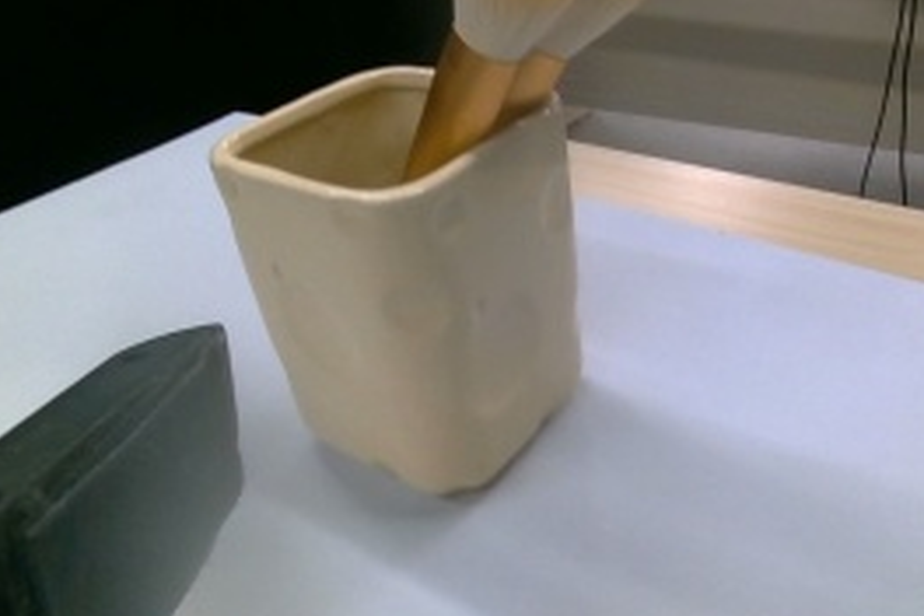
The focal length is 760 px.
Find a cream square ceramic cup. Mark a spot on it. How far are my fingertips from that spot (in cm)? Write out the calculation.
Where the fingertips would meet: pixel (594, 343), depth ≈ 11.2 cm
Cream square ceramic cup: pixel (414, 274), depth ≈ 18.6 cm
Forward = object depth - fingertip depth = 18.6 - 11.2 = 7.4 cm
Right of the fingertips ≈ -3.8 cm
Down from the fingertips ≈ -1.3 cm
Distance = √(forward² + right² + down²) = √(7.4² + (-3.8)² + (-1.3)²) = 8.4 cm
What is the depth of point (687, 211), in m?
0.415
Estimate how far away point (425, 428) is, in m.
0.215
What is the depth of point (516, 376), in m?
0.227
